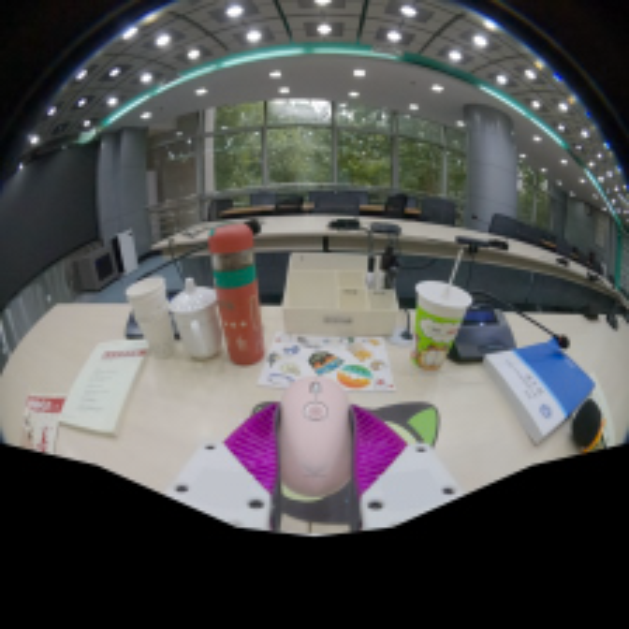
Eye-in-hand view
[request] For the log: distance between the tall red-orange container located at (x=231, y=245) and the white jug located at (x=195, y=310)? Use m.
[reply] Somewhere around 0.120 metres.
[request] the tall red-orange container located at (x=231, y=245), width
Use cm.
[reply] roughly 5.8 centimetres
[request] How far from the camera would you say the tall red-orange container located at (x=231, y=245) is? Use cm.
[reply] The depth is 30.6 centimetres.
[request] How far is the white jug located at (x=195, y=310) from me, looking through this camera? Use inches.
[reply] 13.7 inches or so.
